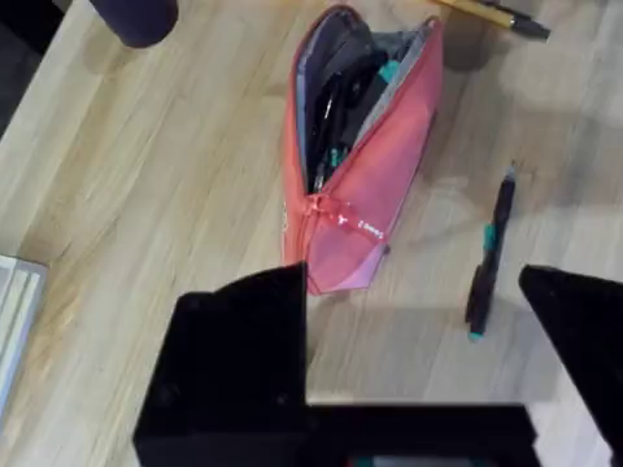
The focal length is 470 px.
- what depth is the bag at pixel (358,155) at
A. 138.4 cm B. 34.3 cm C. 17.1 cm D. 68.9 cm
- B
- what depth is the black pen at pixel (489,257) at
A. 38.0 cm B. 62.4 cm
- A
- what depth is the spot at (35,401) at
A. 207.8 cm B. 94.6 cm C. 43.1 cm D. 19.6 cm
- C
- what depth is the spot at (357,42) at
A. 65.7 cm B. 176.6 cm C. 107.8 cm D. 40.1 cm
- D
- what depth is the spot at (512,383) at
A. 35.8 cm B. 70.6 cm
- A
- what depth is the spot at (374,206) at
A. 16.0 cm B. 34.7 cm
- B
